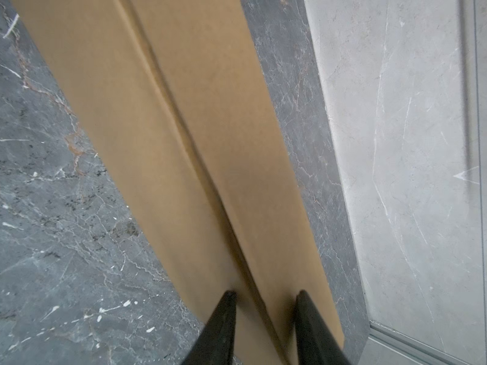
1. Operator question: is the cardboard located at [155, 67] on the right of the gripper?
No
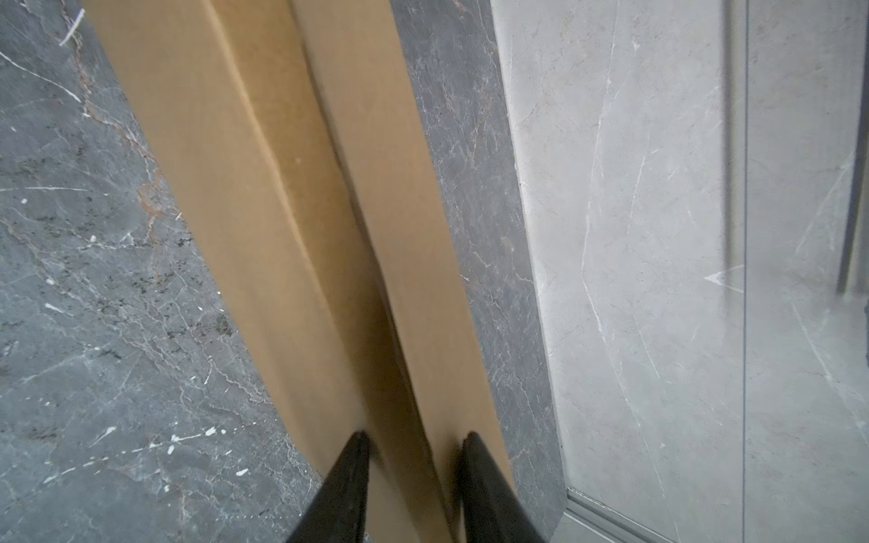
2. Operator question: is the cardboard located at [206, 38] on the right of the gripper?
No
